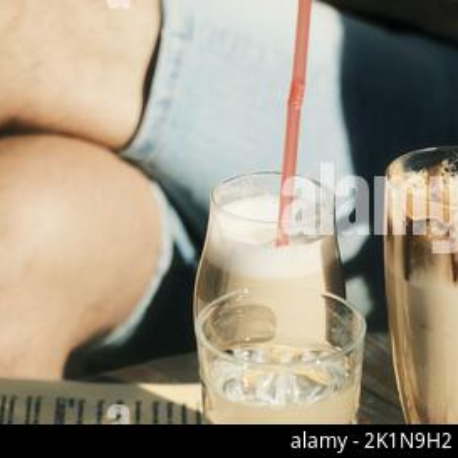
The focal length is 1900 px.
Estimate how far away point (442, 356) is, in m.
0.98
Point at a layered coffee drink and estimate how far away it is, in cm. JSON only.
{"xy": [455, 279], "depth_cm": 95.5}
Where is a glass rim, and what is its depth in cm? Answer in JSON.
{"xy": [279, 364], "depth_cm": 83.8}
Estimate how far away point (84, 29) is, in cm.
123.2
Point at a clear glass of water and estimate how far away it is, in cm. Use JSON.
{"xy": [281, 358], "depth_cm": 92.4}
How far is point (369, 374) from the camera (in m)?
1.06
